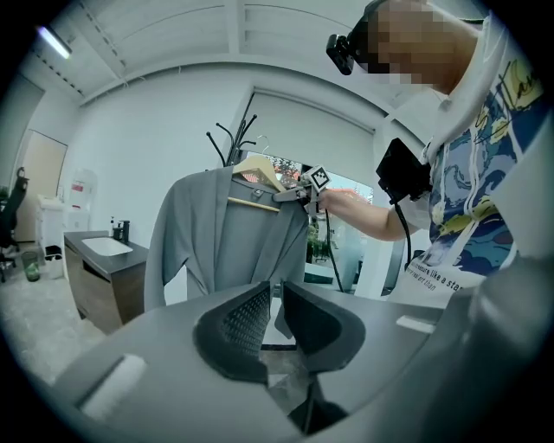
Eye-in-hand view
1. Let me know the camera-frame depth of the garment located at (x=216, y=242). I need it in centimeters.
approx. 33.5 centimetres
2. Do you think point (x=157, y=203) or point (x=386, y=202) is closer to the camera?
point (x=157, y=203)
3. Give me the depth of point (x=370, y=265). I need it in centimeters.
approx. 113.0 centimetres
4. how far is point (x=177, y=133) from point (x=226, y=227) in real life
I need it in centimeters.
approx. 118.4 centimetres
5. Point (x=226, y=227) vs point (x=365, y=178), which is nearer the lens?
point (x=226, y=227)
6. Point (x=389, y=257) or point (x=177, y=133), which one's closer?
point (x=177, y=133)
